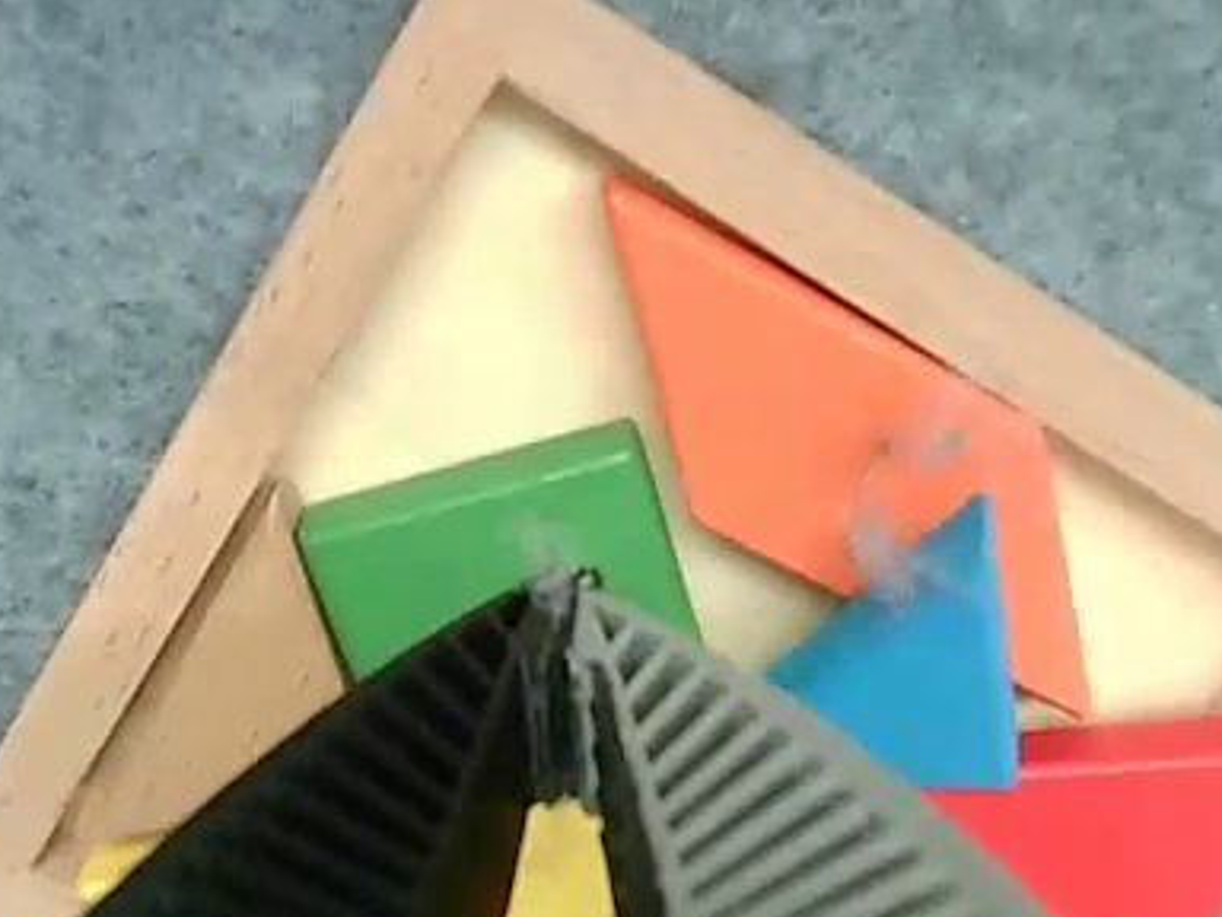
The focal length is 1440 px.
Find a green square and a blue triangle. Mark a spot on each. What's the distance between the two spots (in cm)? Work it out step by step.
Green square: pixel (447, 539), depth: about 14.2 cm
Blue triangle: pixel (921, 660), depth: about 13.6 cm
Difference across the image: about 4.7 cm
Depth difference = 14.2 - 13.6 = 0.6 cm
Total distance = sqrt(difference across the image^2 + depth difference^2) = sqrt(4.7^2 + 0.6^2) = 4.7 cm
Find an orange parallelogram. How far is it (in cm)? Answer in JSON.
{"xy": [822, 402], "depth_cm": 13.9}
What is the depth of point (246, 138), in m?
0.14
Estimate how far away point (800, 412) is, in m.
0.14
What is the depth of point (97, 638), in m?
0.15
